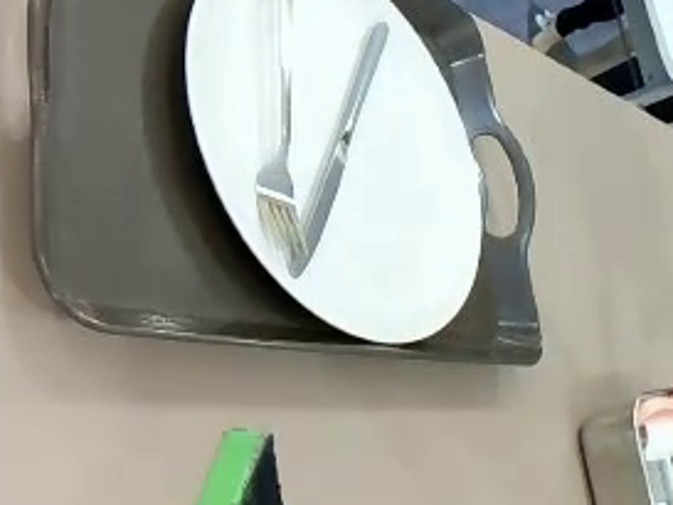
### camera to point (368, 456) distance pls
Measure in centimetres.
Point (368, 456) sits about 49.1 cm away.

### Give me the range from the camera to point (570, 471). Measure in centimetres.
64.9 cm.

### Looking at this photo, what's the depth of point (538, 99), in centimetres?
Maybe 80.3 cm.

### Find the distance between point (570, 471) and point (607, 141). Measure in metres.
They're about 0.400 m apart.

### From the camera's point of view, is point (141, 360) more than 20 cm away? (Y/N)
Y

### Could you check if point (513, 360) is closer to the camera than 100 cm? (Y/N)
Y

